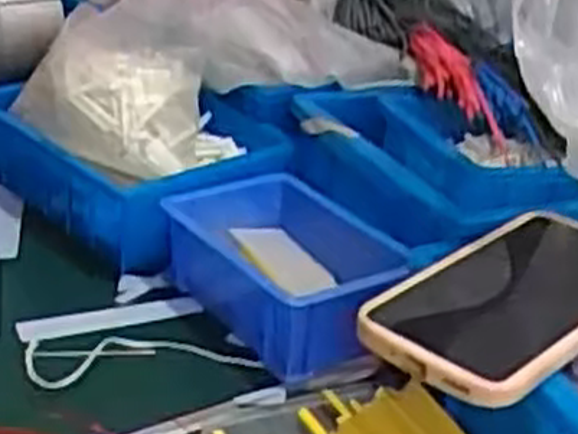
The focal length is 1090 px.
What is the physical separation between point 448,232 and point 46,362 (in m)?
0.232

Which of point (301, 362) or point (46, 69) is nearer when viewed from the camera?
point (301, 362)

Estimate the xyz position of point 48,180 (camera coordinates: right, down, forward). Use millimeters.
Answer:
(-171, -26, 769)

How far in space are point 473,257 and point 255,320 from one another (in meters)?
0.156

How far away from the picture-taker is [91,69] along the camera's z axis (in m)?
0.726

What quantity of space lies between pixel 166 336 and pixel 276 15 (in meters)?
0.261

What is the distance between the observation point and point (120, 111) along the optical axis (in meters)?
0.715

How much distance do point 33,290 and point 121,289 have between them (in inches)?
2.18

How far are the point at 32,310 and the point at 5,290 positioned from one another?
0.037 m

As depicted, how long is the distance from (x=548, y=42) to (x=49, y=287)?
1.074ft

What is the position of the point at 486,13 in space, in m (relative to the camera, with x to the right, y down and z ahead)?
(0.173, -0.179, 0.977)

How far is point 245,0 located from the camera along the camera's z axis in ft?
2.556

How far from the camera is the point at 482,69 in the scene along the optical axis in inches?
29.26

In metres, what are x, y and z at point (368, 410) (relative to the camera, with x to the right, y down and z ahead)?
(0.041, 0.100, 0.565)

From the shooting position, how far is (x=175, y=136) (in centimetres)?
73.2

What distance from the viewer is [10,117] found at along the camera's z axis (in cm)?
74.0

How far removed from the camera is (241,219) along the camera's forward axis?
712mm

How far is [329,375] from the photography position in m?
0.613

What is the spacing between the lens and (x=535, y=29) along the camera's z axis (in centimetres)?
57.4

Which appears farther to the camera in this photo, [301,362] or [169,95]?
[169,95]
